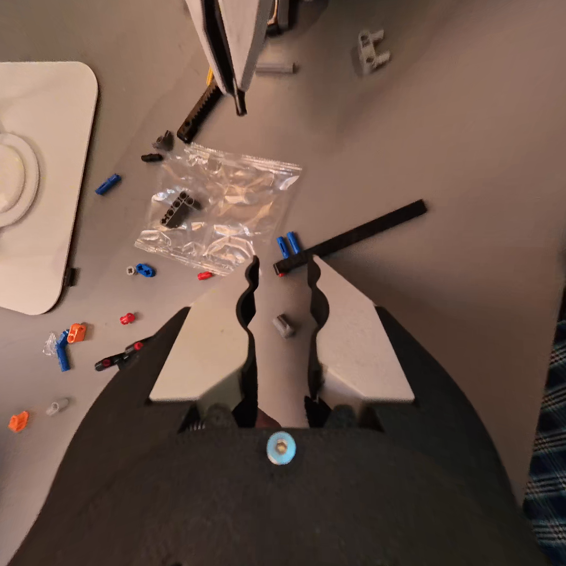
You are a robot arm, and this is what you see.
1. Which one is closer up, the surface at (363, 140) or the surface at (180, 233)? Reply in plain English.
The surface at (363, 140) is closer.
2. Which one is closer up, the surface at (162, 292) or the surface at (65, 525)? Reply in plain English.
The surface at (65, 525) is closer.
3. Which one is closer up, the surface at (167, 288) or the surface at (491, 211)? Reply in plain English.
The surface at (491, 211) is closer.
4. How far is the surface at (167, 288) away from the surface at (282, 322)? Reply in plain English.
About 3.8 inches.
